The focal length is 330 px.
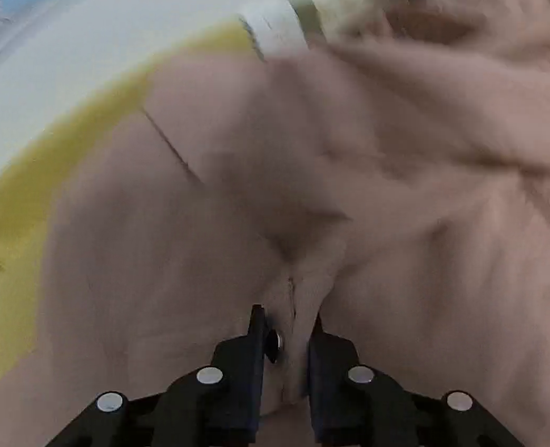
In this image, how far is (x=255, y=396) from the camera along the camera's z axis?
0.073m

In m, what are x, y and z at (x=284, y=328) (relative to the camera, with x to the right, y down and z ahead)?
(0.003, 0.037, 0.110)

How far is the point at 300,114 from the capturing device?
150mm

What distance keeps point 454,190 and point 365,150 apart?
0.044m

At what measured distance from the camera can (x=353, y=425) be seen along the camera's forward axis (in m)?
0.064

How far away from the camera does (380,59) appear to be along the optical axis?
13.5 cm

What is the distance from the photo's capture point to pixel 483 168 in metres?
0.129

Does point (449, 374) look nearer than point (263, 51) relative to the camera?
Yes

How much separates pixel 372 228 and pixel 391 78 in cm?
7.2

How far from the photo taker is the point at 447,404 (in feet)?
0.206

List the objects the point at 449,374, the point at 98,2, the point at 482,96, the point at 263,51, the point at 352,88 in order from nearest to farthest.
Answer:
the point at 449,374
the point at 482,96
the point at 352,88
the point at 98,2
the point at 263,51

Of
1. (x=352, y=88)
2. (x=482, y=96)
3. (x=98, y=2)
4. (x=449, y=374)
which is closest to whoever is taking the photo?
(x=449, y=374)

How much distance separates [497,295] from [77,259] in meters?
0.198

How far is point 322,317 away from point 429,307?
4.0 centimetres

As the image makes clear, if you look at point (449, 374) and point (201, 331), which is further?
point (201, 331)

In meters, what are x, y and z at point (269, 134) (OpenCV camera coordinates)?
(-0.003, -0.043, 0.156)

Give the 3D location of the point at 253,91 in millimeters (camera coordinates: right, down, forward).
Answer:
(-13, -75, 176)

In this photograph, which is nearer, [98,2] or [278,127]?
[278,127]

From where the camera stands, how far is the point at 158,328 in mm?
131

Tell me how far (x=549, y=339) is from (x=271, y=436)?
0.369 feet

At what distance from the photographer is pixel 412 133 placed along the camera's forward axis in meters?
0.135

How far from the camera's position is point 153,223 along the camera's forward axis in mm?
157

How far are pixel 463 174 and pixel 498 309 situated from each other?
0.203 ft
